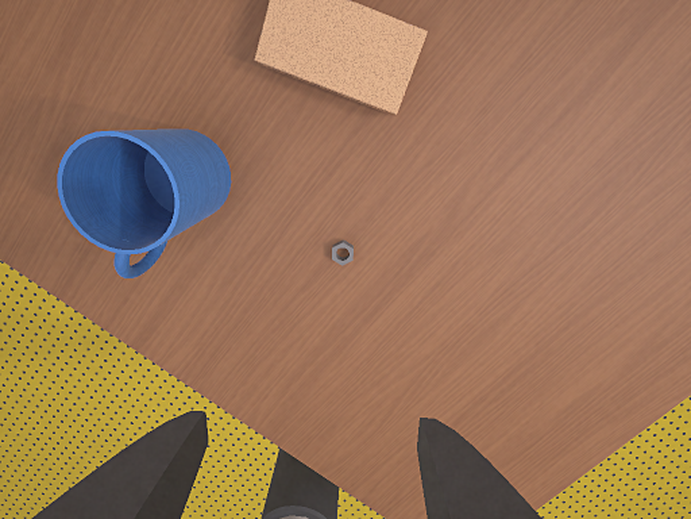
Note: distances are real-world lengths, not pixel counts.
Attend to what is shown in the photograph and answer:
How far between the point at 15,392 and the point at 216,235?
162.1 cm

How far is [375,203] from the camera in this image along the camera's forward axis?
0.369 meters

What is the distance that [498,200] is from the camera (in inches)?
14.30

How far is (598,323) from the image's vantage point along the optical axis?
39.5 cm

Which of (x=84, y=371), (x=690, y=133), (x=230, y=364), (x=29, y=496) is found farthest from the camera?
(x=29, y=496)

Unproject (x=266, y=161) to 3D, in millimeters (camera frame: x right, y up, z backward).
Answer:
(-69, 86, -362)

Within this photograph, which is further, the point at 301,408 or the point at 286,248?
the point at 301,408

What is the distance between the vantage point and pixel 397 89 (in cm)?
30.4

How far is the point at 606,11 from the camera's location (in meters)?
0.315

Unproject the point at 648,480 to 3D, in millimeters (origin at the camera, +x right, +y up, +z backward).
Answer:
(1090, -794, -1485)

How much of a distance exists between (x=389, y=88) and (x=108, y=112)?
0.242m

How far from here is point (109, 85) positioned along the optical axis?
34.8 cm

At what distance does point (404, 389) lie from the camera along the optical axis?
42.8cm

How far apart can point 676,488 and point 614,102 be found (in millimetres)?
1790

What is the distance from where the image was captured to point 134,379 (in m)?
1.450

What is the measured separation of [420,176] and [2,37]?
0.366 m

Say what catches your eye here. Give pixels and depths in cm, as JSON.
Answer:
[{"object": "nut", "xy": [343, 258], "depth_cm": 38.1}, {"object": "mug", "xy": [139, 189], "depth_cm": 35.6}, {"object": "box", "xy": [342, 49], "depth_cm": 29.7}]

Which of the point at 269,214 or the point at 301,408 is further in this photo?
the point at 301,408
